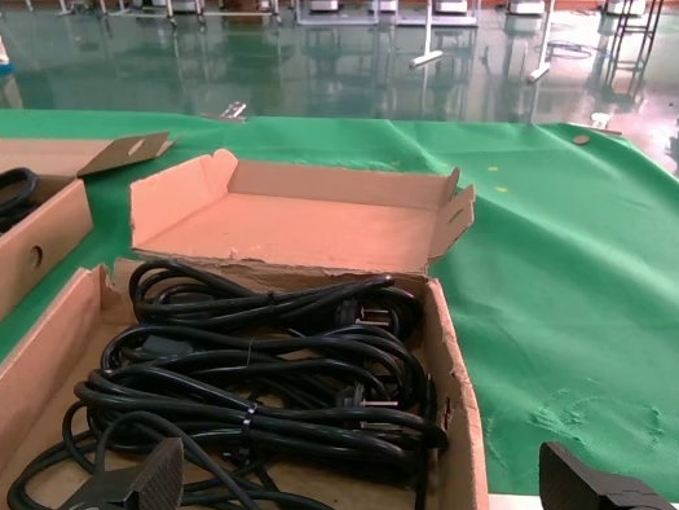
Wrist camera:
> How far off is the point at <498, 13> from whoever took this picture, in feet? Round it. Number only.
16
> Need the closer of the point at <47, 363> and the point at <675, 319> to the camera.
point at <47, 363>
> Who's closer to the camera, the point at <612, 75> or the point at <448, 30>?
point at <612, 75>
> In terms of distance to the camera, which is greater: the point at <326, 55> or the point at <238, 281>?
point at <326, 55>
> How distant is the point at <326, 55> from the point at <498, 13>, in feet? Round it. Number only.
7
